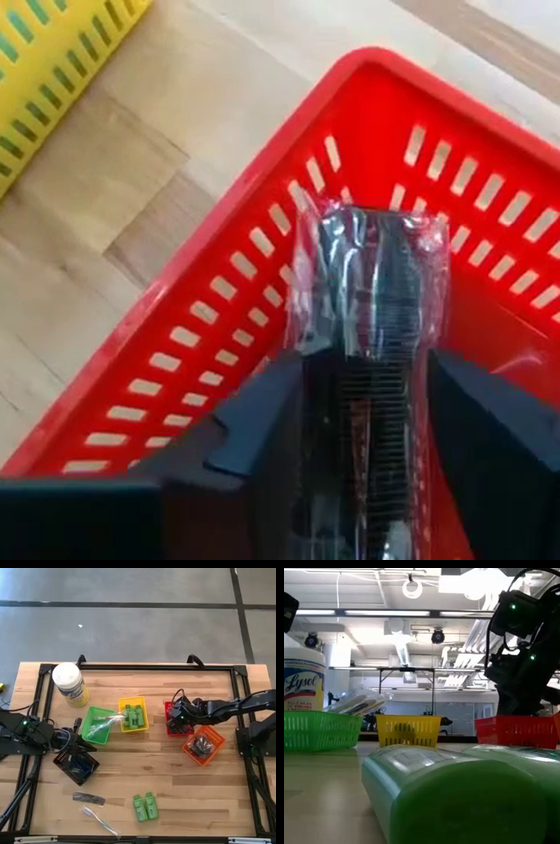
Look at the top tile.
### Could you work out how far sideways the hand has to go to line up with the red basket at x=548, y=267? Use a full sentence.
The left/right gap between the gripper fingers and the red basket at x=548, y=267 measures 4.4 cm to the right.

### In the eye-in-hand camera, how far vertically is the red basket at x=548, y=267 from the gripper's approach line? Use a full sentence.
Aligning the fingers with the red basket at x=548, y=267, as seen in the wrist camera, takes a vertical move of 1.6 cm up.

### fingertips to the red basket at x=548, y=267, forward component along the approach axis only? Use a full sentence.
In the gripper's forward direction, the gap from the tips to the red basket at x=548, y=267 measures 2.2 cm.

